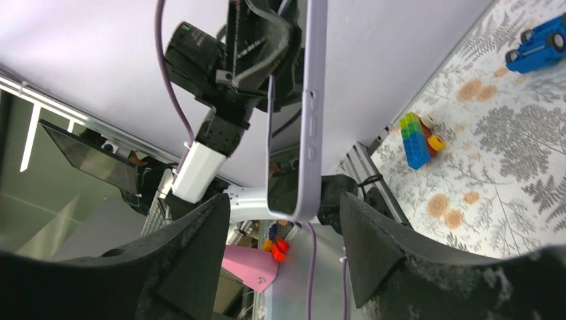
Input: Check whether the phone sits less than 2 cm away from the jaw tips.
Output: yes
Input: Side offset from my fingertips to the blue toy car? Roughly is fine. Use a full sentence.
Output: To be in line with the blue toy car, the fingertips should slide 33 cm right.
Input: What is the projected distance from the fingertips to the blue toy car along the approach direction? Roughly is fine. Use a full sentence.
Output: The gripper's remaining advance to be level with the blue toy car is 26 cm.
